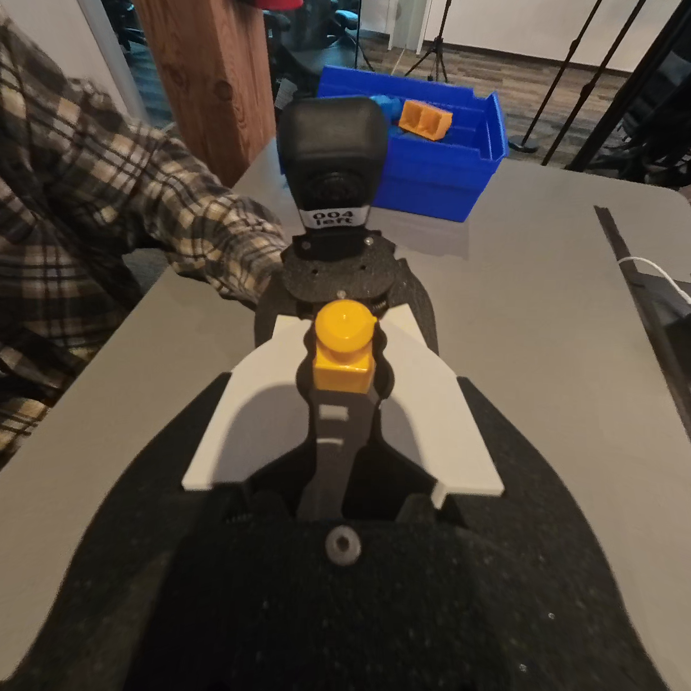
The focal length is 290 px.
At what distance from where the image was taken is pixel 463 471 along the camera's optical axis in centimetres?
6.6

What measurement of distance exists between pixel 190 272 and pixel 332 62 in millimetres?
2275

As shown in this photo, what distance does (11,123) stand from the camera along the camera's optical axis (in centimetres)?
23.2

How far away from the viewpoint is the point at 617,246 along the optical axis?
1.433 feet

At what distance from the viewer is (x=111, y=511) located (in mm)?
57

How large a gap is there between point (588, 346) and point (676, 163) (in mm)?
2487

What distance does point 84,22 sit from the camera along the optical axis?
4.786 feet

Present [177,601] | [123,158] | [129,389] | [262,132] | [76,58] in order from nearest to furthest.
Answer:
[177,601], [129,389], [123,158], [262,132], [76,58]

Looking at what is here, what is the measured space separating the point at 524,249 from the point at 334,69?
417 mm

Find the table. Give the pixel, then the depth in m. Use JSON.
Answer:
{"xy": [542, 336], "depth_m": 0.335}

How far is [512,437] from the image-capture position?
74 mm

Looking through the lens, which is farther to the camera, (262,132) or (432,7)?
(432,7)

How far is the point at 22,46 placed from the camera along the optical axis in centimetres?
23.0

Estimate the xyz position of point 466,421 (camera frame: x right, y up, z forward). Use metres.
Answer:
(0.033, -0.021, 0.078)

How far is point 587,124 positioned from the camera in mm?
2665

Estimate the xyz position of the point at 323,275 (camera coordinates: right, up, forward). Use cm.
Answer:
(-1.4, 4.4, 18.1)

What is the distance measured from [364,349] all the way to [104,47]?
8.240 ft

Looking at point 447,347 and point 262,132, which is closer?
point 447,347
